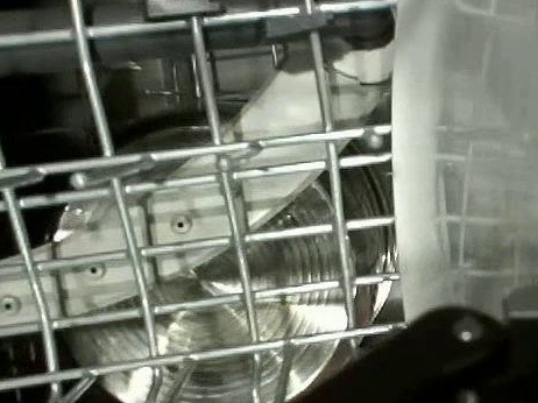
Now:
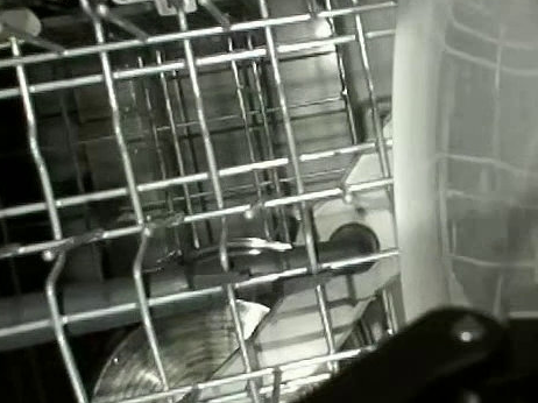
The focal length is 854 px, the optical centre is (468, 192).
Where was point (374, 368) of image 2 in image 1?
on the gripper
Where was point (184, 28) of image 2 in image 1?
out of view
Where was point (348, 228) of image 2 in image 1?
out of view
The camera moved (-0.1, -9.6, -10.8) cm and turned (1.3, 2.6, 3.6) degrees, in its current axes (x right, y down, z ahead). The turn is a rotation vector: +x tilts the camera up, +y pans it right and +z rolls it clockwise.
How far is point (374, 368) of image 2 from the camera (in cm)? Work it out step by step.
Same point in image 1: it moves with the camera, so can't triangulate
Depth ≈ 11.3 cm
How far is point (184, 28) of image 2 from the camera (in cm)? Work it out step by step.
Same point in image 1: out of view, so can't triangulate
Depth ≈ 42.9 cm
